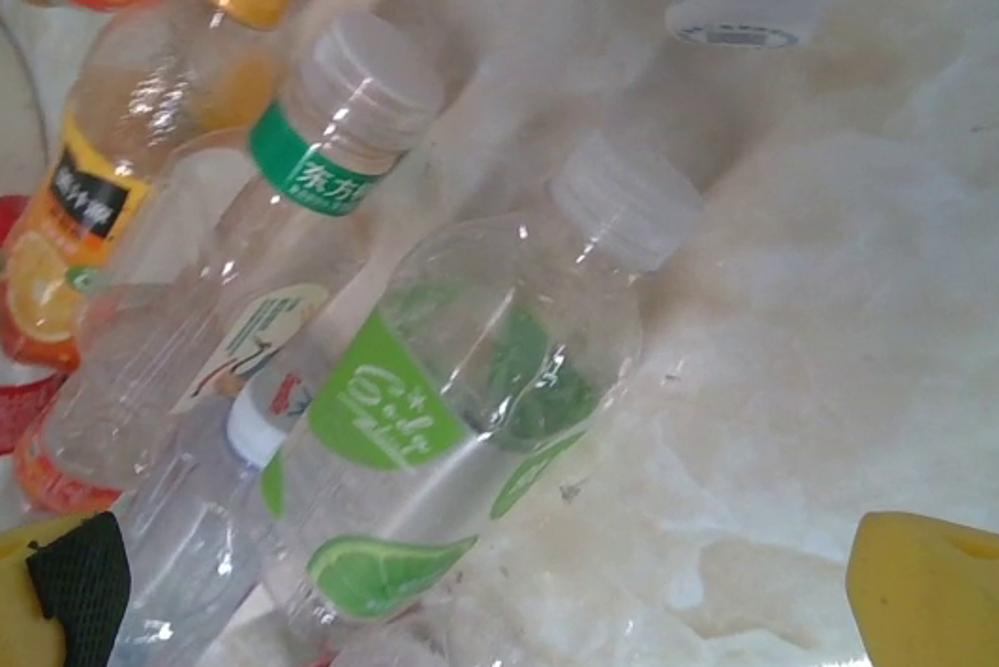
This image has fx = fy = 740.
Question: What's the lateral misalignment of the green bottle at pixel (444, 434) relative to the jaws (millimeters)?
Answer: The lateral shift required before the jaws line up with the green bottle at pixel (444, 434) is 9 mm to the left.

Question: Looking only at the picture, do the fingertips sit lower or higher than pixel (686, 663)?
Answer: The fingertips are higher in the picture.

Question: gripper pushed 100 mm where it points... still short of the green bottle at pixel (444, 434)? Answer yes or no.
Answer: no

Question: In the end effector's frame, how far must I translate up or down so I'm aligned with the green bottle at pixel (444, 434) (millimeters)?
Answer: The TCP, moving up or down in the gripper's own frame to center on the green bottle at pixel (444, 434), needs to go 33 mm down.

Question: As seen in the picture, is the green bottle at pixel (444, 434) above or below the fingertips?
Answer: In the picture, the green bottle at pixel (444, 434) is above the fingertips.

